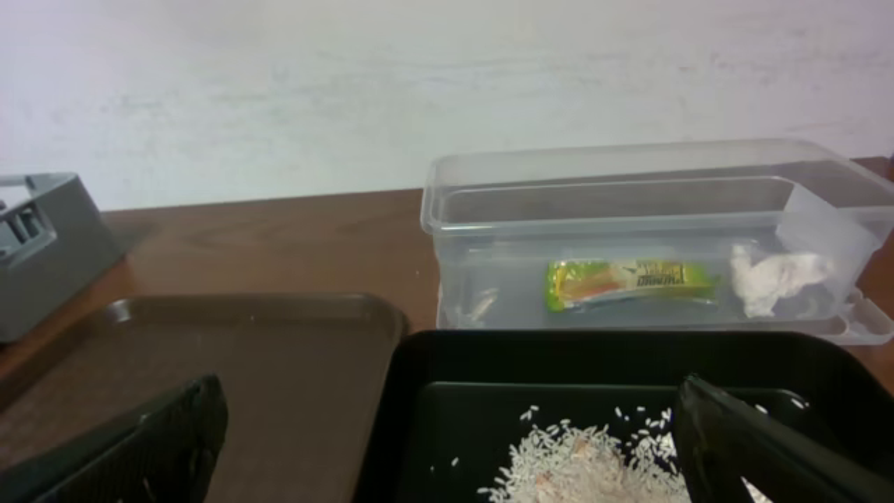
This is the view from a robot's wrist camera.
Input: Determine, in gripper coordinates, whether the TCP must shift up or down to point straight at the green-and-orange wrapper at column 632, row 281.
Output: down
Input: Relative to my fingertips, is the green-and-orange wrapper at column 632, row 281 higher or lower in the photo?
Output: higher
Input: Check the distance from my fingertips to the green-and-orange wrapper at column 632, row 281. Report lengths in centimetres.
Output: 28.9
